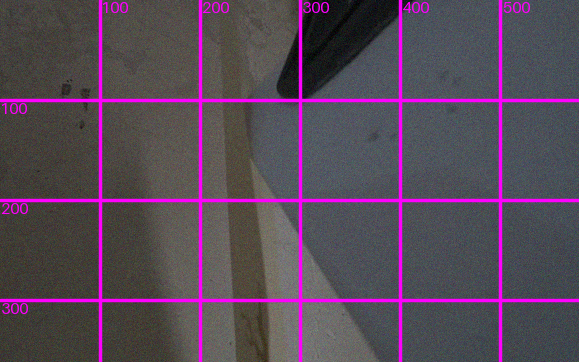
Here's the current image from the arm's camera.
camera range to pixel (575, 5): 6.9 cm
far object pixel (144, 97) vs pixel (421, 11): Pixel (144, 97)
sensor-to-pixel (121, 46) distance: 37.4 cm
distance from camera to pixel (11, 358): 24.9 cm
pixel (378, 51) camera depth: 10.4 cm
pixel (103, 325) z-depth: 27.7 cm
